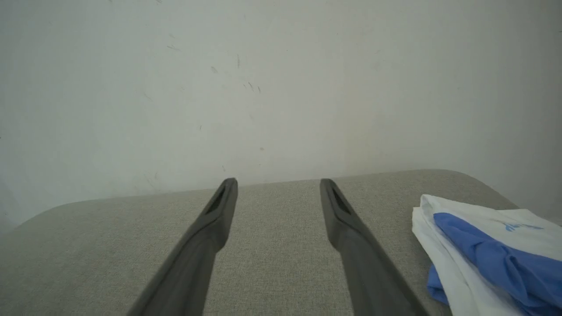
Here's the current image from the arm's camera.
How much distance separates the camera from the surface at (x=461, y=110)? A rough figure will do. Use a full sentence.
The distance between the lens and the surface at (x=461, y=110) is 19 inches.
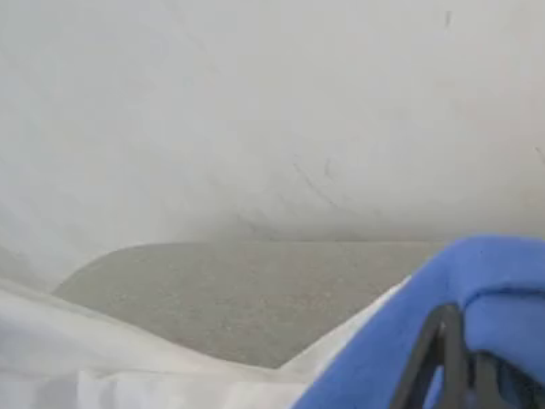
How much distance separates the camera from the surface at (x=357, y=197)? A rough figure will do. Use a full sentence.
The distance between the lens and the surface at (x=357, y=197) is 26 inches.
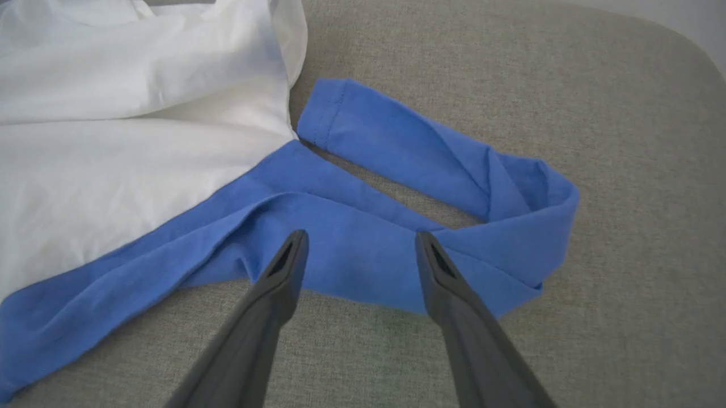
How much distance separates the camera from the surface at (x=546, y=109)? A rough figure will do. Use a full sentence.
The distance between the lens and the surface at (x=546, y=109) is 8 inches.
